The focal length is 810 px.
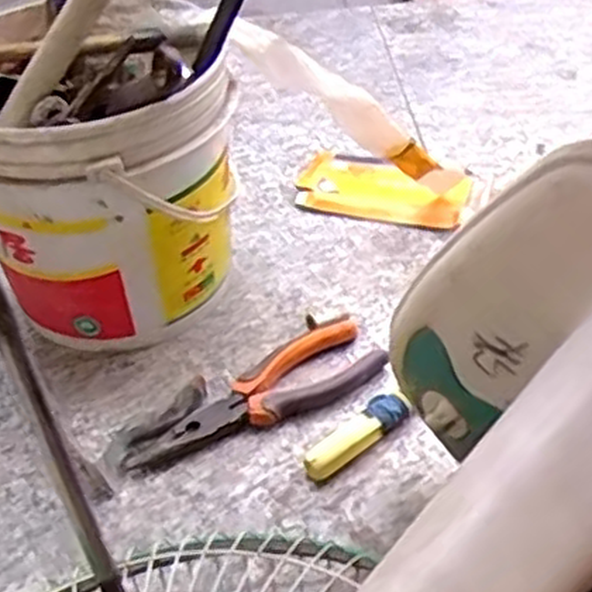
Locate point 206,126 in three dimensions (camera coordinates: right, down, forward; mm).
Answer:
(-56, -107, 504)

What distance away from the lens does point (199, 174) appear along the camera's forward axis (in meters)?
0.521

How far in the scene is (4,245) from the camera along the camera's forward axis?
524 millimetres

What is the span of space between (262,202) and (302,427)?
0.259m

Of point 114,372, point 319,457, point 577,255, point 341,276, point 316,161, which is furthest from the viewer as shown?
point 316,161

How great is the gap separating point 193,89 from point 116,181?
0.236ft

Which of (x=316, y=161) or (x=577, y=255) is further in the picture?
(x=316, y=161)

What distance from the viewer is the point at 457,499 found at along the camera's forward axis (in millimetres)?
253

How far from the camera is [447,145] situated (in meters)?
0.773

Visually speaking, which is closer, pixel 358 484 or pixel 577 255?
pixel 577 255

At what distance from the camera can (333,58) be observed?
3.062 feet

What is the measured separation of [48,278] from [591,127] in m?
0.543

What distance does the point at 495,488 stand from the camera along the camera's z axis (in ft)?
0.826

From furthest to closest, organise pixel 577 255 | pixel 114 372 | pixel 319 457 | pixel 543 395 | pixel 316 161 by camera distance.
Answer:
pixel 316 161
pixel 114 372
pixel 319 457
pixel 577 255
pixel 543 395

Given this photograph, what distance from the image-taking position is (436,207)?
2.280 feet

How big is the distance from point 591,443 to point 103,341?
393mm

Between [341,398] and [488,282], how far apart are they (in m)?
0.205

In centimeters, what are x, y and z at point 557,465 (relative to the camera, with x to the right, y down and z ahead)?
(8.0, 5.2, 25.4)

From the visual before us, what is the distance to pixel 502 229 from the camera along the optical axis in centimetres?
34.4

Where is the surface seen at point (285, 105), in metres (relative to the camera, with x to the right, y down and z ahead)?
(-0.011, -0.201, 0.848)

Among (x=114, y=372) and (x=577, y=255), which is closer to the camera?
(x=577, y=255)

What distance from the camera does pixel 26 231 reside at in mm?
501

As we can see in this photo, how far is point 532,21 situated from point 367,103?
476mm
